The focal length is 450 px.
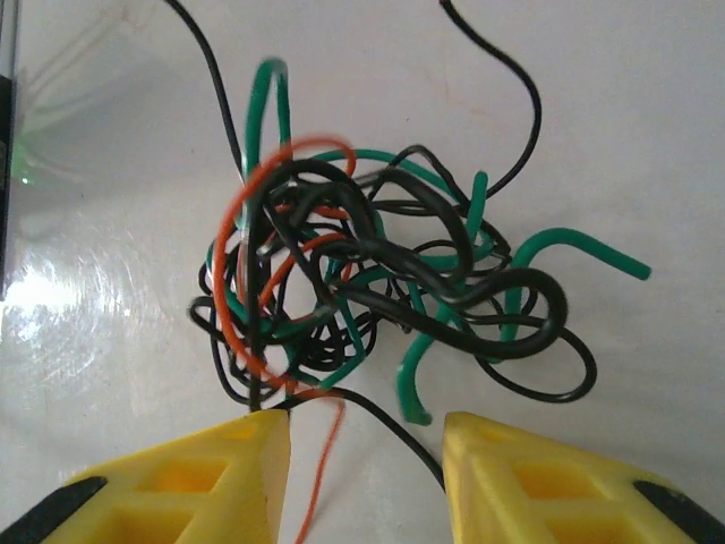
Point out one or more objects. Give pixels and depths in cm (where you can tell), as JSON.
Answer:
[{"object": "desk", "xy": [633, 136], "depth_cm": 11.3}, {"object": "cables", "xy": [375, 272]}]

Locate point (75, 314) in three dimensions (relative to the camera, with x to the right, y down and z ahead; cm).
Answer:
(-15.1, 2.3, 23.4)

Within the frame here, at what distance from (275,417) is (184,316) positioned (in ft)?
0.386

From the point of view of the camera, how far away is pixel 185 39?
0.240m

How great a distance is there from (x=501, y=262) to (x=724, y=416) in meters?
0.058

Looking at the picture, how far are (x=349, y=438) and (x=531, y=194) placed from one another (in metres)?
0.089

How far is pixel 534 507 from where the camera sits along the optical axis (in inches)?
2.29

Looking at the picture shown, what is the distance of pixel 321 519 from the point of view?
0.437 ft

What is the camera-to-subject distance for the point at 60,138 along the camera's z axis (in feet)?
0.970

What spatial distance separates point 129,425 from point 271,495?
0.460 ft

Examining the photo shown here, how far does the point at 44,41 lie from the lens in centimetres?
35.3

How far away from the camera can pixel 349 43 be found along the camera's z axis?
6.87 inches

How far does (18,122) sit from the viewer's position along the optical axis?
34.3cm

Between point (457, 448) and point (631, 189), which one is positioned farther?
point (631, 189)

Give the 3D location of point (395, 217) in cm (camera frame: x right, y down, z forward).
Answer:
(1.2, -1.8, 14.5)

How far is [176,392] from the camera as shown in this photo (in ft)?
0.589

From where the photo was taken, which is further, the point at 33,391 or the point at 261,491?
the point at 33,391

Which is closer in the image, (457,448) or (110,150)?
(457,448)
